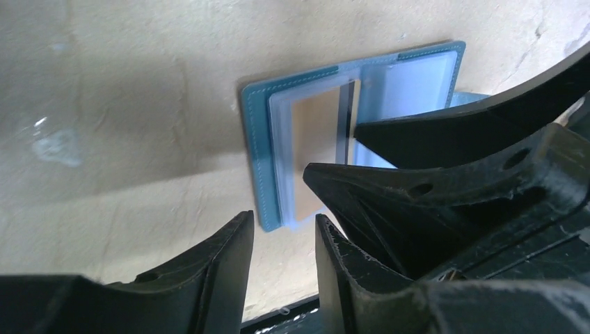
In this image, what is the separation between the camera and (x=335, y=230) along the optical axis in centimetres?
11.5

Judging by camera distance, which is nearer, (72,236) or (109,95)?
(109,95)

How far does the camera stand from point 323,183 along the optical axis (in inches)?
6.19

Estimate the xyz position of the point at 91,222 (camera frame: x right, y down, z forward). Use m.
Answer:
(-0.104, 0.026, 0.148)

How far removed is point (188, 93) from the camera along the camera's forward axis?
0.14 meters

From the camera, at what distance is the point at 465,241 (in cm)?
10.2

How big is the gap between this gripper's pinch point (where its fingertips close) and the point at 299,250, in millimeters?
104

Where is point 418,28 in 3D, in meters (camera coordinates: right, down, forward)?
(0.074, -0.088, 0.185)

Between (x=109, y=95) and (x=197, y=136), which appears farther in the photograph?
(x=197, y=136)

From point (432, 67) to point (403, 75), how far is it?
2.5cm

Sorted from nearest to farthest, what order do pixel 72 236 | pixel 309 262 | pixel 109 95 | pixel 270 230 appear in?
pixel 109 95, pixel 72 236, pixel 270 230, pixel 309 262

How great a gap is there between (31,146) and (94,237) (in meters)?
0.06

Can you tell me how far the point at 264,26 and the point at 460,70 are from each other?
0.534 ft

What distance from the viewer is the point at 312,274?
0.27 metres

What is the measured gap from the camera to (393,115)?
0.21 metres

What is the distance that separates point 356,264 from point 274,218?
0.13 meters

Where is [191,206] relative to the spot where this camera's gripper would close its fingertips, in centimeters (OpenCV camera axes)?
(-5.4, -0.3, 2.3)

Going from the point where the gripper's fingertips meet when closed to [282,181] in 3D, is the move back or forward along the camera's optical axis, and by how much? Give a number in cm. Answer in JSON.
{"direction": "forward", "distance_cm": 4.4}

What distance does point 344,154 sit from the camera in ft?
0.68

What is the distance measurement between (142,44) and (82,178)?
0.220ft

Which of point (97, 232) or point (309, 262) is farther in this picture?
point (309, 262)

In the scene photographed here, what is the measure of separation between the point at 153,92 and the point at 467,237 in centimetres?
13.8

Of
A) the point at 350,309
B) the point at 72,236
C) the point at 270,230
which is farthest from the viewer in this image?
the point at 270,230

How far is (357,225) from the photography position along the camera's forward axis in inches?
5.89

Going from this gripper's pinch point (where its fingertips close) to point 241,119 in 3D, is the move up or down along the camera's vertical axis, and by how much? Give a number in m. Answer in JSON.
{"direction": "up", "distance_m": 0.051}

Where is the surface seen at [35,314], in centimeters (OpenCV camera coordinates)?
(-2.7, 1.5, 3.0)

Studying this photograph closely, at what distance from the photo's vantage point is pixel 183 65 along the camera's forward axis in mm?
132
